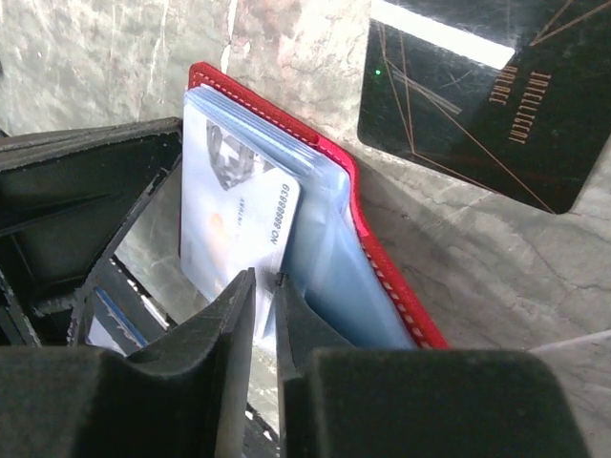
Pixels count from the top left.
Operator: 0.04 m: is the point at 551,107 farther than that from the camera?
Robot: Yes.
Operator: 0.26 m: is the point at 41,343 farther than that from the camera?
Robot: No.
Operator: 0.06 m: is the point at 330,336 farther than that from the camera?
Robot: Yes.
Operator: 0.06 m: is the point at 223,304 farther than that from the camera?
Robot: Yes.
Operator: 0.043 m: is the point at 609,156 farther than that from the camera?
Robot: Yes.
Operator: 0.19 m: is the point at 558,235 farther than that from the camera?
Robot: No.
